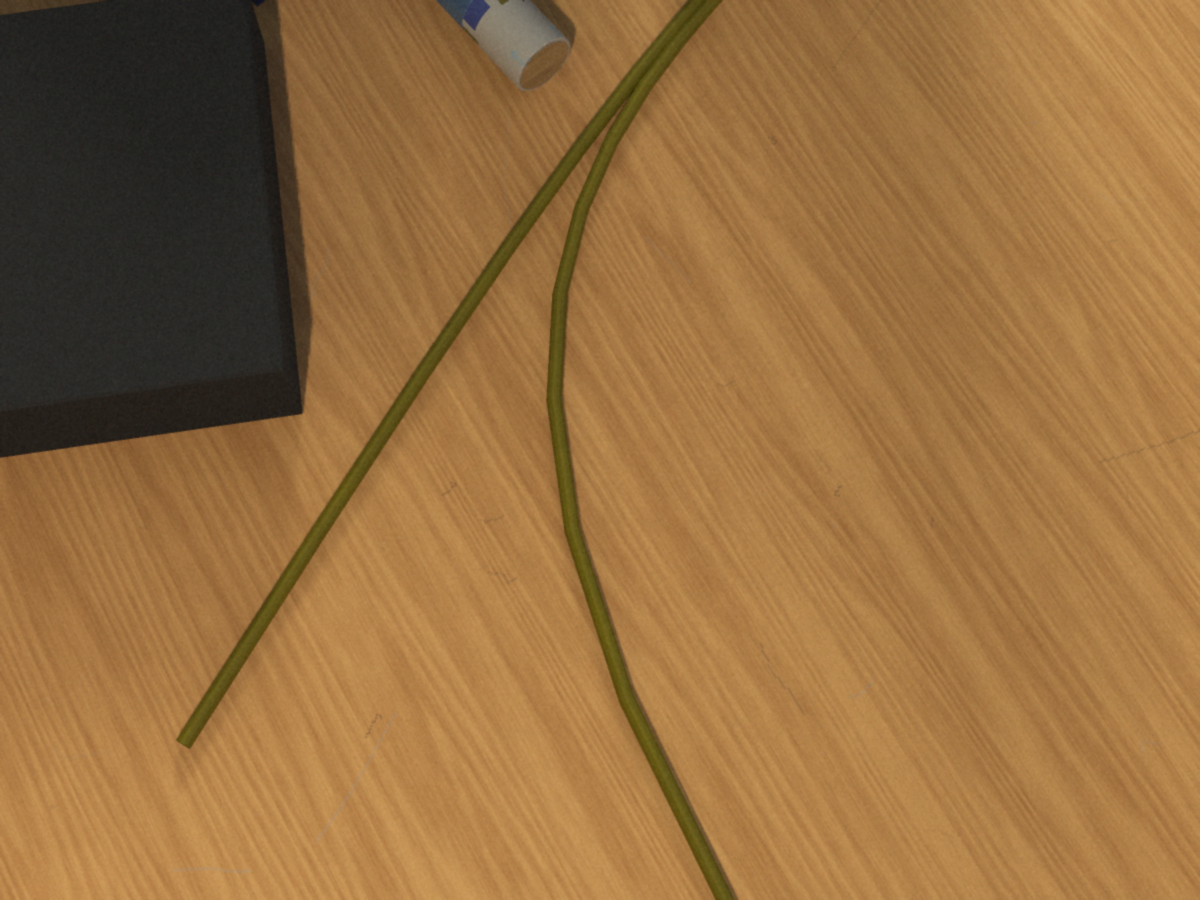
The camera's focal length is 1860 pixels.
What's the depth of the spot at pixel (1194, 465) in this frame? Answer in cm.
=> 53.0
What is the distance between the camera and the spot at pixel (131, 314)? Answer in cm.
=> 51.4
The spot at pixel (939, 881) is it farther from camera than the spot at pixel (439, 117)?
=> no
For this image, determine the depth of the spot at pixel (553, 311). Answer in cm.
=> 54.5
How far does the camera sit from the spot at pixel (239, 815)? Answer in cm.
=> 49.8
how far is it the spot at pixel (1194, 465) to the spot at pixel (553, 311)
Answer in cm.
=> 18.9
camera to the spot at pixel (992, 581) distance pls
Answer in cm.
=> 51.9
